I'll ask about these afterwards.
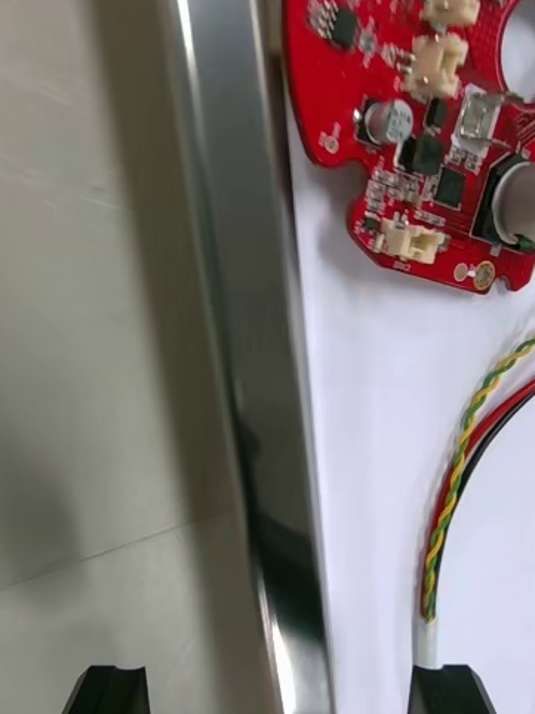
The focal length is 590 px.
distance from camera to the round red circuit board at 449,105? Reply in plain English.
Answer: The round red circuit board at 449,105 has a depth from the camera of 11.0 centimeters.
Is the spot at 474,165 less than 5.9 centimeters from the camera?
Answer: No
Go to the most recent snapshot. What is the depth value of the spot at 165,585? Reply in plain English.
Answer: From where the picture was taken, the spot at 165,585 is about 12.2 centimeters away.
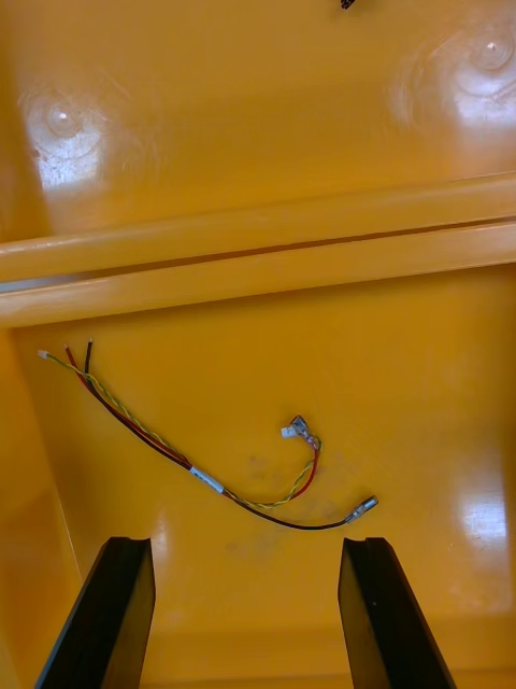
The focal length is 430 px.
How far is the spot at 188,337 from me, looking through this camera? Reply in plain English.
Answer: From the lens, the spot at 188,337 is about 23.4 centimeters away.
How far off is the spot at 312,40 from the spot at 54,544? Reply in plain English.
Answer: The straight-line distance between the spot at 54,544 and the spot at 312,40 is 31.0 centimeters.
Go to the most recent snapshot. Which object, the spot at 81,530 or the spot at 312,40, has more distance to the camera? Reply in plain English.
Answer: Of the spot at 81,530 and the spot at 312,40, the one sitting further away is the spot at 81,530.
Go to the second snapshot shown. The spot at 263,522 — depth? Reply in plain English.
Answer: The camera is separated from the spot at 263,522 by 25.8 centimeters.
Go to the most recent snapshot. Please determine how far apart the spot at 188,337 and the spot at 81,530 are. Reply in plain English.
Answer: The distance of the spot at 188,337 from the spot at 81,530 is about 14.7 centimeters.
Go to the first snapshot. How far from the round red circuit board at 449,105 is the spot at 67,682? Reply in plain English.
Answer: Going straight from the spot at 67,682 to the round red circuit board at 449,105 covers 13.8 centimeters.
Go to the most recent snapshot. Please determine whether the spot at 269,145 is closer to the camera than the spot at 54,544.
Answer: Yes
